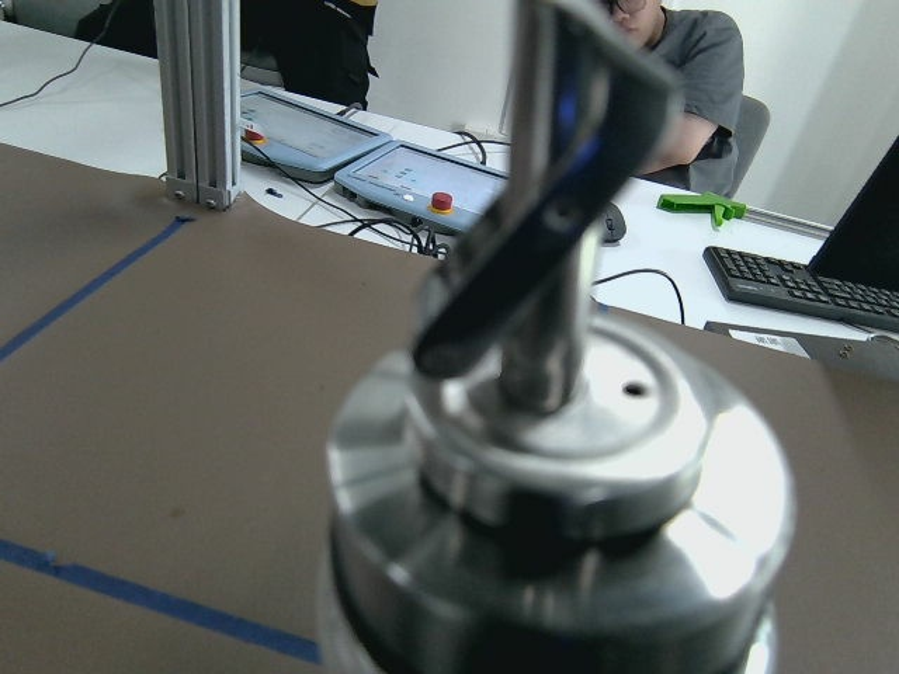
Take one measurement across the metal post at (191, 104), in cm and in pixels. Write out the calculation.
Physical size ≈ 6.6 cm
Edges: (163, 105), (239, 104)
Size in pixels = √((239 − 163)² + (105 − 104)²) = 76 px
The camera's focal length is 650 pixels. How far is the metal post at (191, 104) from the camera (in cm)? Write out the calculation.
Distance from the camera = focal length × physical size ÷ size in pixels = 650 × 6.6 ÷ 76 = 56.4 cm
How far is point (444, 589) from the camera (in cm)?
12.3
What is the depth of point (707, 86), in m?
1.369
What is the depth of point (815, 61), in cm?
211.1
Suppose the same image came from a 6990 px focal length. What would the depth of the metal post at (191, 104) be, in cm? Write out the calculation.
Distance from the camera = focal length × physical size ÷ size in pixels = 6990 × 6.6 ÷ 76 = 607.0 cm
